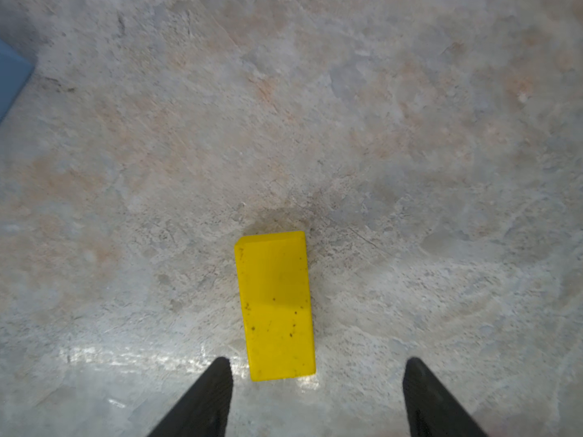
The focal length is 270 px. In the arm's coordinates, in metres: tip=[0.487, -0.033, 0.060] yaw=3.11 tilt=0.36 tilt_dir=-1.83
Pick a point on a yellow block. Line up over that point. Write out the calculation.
Yellow block: at (277, 306)
Going straight down, the gripper lands at: (316, 327)
Gap right in the picture ≈ -0.017 m
Gap up in the picture ≈ 0.009 m
Picture right, in the arm's axes = (cos(yaw), sin(yaw)) = (cos(3.11), sin(3.11)) = (-1.000, 0.032)
Picture up, in the arm's axes = (-sin(yaw), cos(yaw)) = (-0.032, -1.000)
Move = gap right · picture right + gap up · picture up = -0.017 · (-1.000, 0.032) + 0.009 · (-0.032, -1.000) = (0.017, -0.010) m
Goal = tip + move = (0.487, -0.033) + (0.017, -0.010) = (0.504, -0.043) m
Distance to move = √(0.017² + (-0.010)²) = 0.01972 m
Lined up before the move (within 0.02 m)? 0.01972 < 0.02, so yes
